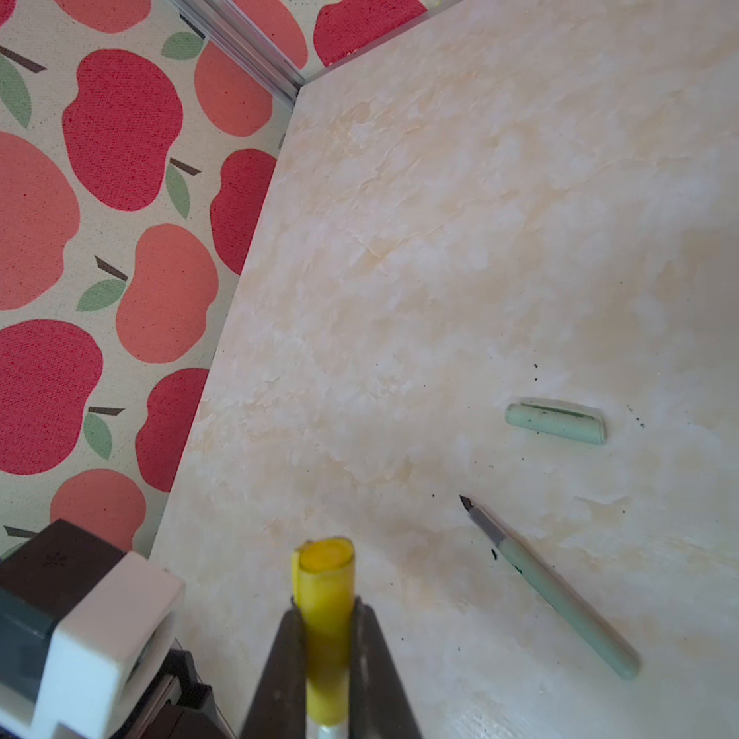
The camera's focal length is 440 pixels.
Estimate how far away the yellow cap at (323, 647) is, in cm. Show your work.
True span ≈ 4.0 cm
Edge pixels: (323, 540), (323, 725)
Span in the image = 725 - 540 = 185 px
Depth = focal length × true span / span in the image = 440 × 4.0 / 185 = 9.5 cm
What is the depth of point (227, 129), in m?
0.668
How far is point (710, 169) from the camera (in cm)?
25.5
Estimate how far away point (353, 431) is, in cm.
40.4
